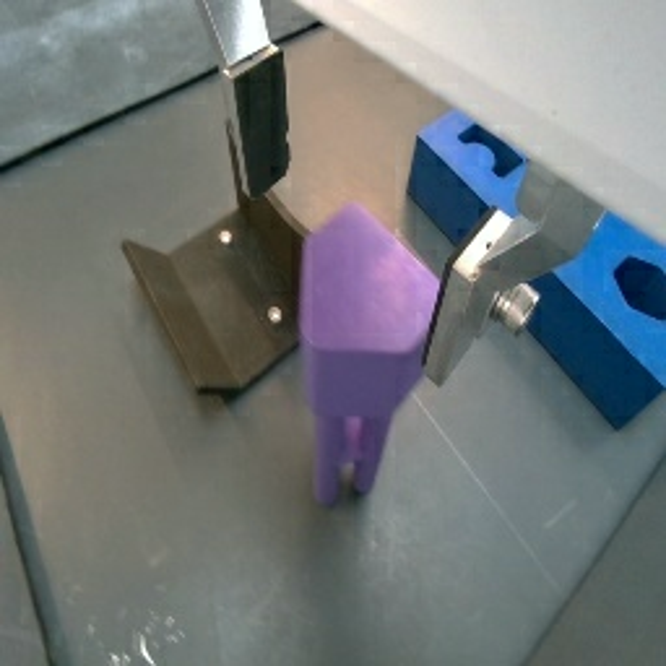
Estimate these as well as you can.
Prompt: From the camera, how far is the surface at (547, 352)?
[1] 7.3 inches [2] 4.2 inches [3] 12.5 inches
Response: 3

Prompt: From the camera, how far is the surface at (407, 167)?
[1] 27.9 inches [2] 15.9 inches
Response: 2

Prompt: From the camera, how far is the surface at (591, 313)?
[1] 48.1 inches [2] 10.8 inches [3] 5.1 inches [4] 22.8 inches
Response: 2

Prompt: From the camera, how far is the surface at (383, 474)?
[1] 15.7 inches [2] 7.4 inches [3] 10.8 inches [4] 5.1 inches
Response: 3

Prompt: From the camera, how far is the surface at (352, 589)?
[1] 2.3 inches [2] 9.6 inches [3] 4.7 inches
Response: 2

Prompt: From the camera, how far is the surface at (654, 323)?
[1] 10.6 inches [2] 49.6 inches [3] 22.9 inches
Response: 1

